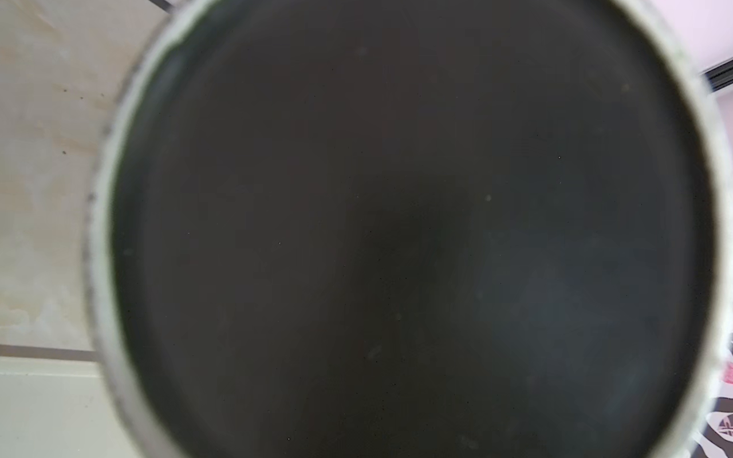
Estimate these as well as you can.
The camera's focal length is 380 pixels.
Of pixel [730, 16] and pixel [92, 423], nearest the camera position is pixel [92, 423].
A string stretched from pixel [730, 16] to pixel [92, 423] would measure 0.978 m.
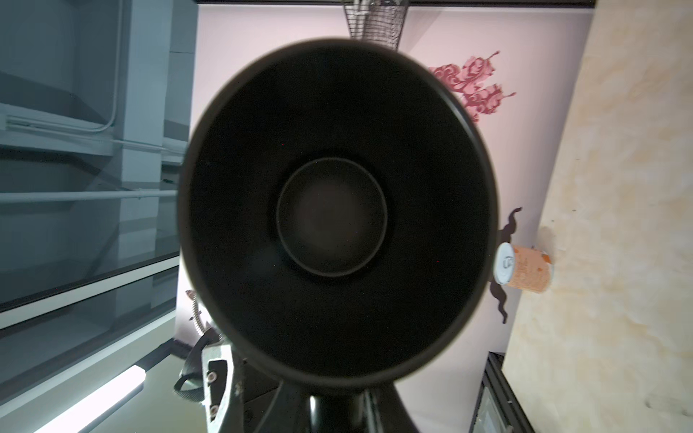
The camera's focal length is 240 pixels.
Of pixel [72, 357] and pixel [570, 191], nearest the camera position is pixel [570, 191].
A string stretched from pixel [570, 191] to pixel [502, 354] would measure 0.393 m.
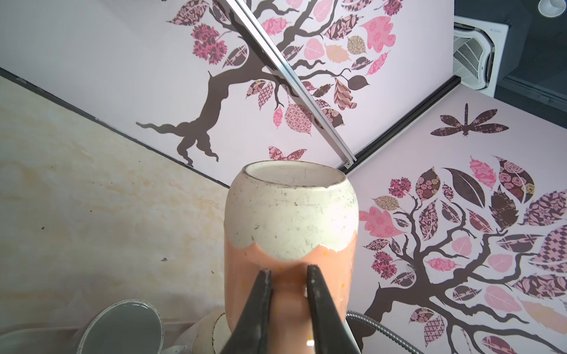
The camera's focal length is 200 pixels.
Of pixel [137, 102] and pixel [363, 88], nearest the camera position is pixel [137, 102].
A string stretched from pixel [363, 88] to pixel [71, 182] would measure 0.823 m.
